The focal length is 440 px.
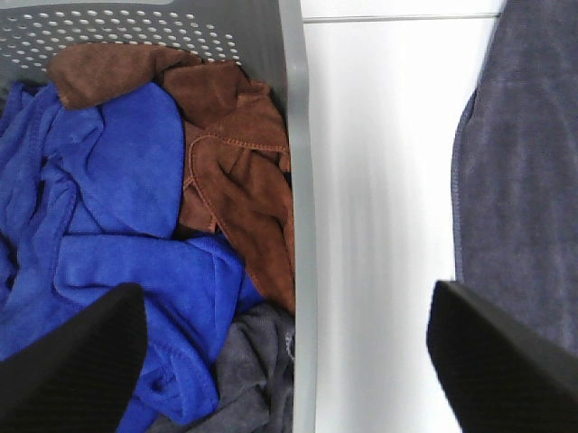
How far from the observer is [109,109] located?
30.3cm

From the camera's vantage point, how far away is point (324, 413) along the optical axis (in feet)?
1.220

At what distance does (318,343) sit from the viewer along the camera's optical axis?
0.378 meters

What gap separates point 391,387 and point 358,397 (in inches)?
1.13

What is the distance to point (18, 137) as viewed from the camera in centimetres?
29.9

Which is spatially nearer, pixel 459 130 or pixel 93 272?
pixel 93 272

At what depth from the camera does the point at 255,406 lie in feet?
0.983

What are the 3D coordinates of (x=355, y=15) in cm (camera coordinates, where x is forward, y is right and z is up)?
(40.1, 6.1, 16.2)

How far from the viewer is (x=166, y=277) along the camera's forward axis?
28.3 cm

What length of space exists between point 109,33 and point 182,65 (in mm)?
49

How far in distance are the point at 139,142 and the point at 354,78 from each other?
7.76 inches

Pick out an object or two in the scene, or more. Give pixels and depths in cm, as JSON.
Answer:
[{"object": "brown cloth", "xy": [235, 153], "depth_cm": 31.0}, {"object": "blue cloth", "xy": [108, 198], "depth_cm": 29.8}]

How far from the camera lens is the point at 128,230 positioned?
0.992ft

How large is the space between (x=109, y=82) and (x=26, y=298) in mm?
153

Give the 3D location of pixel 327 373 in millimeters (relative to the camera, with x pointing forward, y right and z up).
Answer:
(375, 33, -148)

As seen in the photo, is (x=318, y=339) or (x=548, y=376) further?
(x=318, y=339)

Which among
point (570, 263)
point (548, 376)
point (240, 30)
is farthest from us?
point (570, 263)

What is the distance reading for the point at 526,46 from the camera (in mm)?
391
